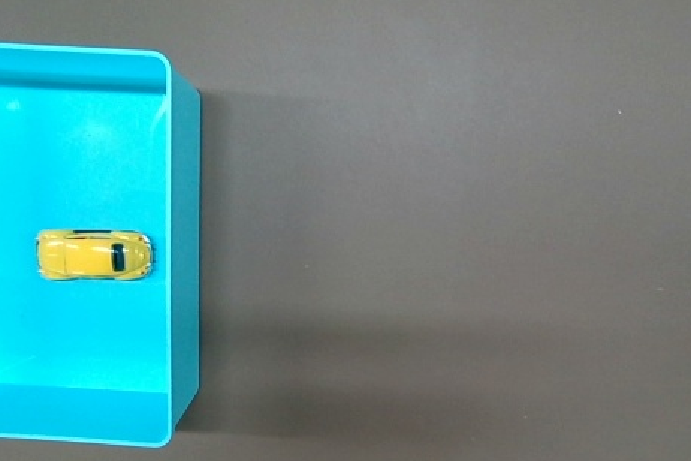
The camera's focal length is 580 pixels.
Scanning the photo from its right edge to its left, does the centre come after or before the small yellow car at pixel 94,258? -> before
From which side should air be blown at the bin at pixel 183,246 to move it away from the photo's middle, left or right? -> right
